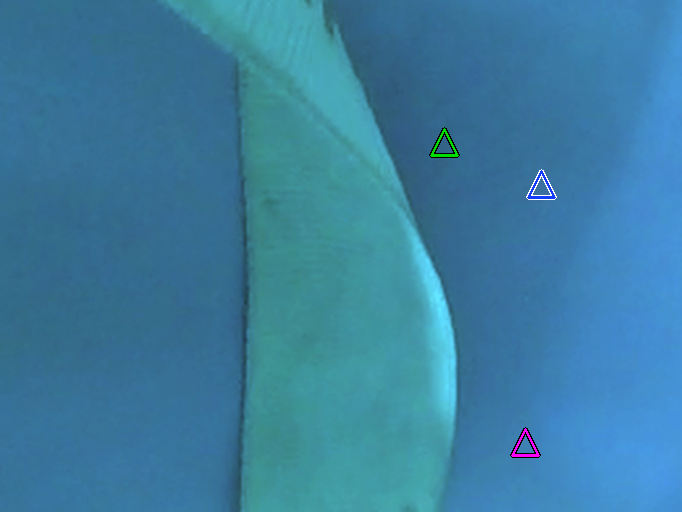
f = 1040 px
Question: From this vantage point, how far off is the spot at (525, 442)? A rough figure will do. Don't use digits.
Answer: eighteen centimetres

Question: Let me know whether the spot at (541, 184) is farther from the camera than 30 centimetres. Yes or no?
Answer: no

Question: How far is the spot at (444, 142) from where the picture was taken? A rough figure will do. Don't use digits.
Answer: fourteen centimetres

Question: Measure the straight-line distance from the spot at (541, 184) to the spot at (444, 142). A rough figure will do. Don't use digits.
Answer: two centimetres

